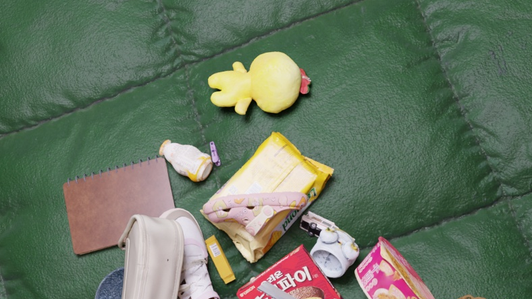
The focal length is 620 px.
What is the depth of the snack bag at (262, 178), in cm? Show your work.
Edges: (331, 167), (245, 259)
True size across the view ≈ 25.0 cm
Size in pixels = √((331 − 245)² + (259 − 167)²) = 126 px
Depth = focal length × true size / size in pixels = 620 × 25.0 / 126 = 123.0 cm
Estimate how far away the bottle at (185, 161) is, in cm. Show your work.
Edges: (160, 145), (210, 172)
True size across the view ≈ 11.6 cm
Size in pixels = √((210 − 160)² + (172 − 145)²) = 57 px
Depth = focal length × true size / size in pixels = 620 × 11.6 / 57 = 126.2 cm
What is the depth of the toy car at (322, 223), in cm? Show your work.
Edges: (303, 213), (345, 233)
True size across the view ≈ 9.2 cm
Size in pixels = √((345 − 303)² + (233 − 213)²) = 47 px
Depth = focal length × true size / size in pixels = 620 × 9.2 / 47 = 121.4 cm
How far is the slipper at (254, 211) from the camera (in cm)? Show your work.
Edges: (201, 211), (306, 204)
True size across the view ≈ 19.6 cm
Size in pixels = √((306 − 201)² + (211 − 204)²) = 105 px
Depth = focal length × true size / size in pixels = 620 × 19.6 / 105 = 115.7 cm
